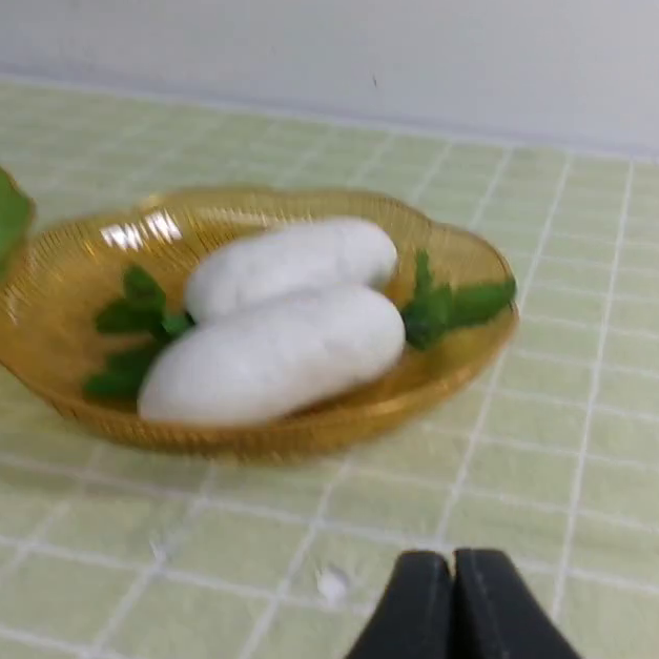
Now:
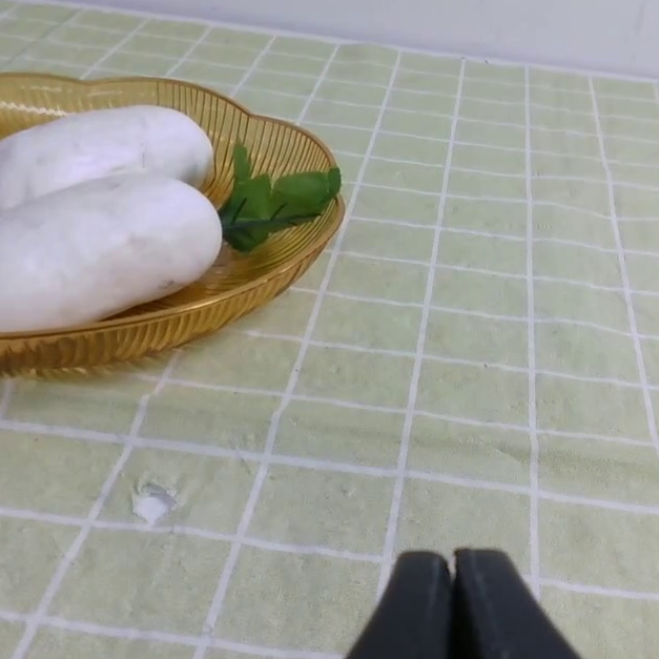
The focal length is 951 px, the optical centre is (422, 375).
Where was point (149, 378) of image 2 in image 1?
[333, 465]
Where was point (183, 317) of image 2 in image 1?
[368, 416]
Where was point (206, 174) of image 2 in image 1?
[390, 277]
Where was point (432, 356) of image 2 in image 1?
[595, 457]
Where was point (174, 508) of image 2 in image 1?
[352, 588]
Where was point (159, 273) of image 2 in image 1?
[347, 373]
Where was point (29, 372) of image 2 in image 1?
[232, 457]
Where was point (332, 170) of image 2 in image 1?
[507, 278]
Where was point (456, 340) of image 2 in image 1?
[619, 441]
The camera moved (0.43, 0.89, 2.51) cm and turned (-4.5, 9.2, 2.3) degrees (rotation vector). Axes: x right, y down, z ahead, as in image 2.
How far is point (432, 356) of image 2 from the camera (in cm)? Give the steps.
In image 1: (595, 457)
Lens distortion: small
Without the rotation = (595, 457) rotated by (4.5, -9.2, -2.3) degrees = (442, 377)
Shift in y = 377 - 356 = 21 px
Pixels from centre = 377 - 375 = 2 px
Depth = (focal length * move down - pixels from centre * move ahead) / shift = (951 * 0.89 - 2 * 2.51) / 21 = (846.39 - 5.02) / 21 = 841.37 / 21 = 40.1 cm
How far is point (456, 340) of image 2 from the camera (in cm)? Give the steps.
In image 1: (619, 441)
Lens distortion: small
Without the rotation = (619, 441) rotated by (4.5, -9.2, -2.3) degrees = (464, 361)
Shift in y = 361 - 340 = 21 px
Pixels from centre = 361 - 375 = -14 px
Depth = (focal length * move down - pixels from centre * move ahead) / shift = (951 * 0.89 - (-14) * 2.51) / 21 = (846.39 - (-35.14)) / 21 = 881.53 / 21 = 42.0 cm
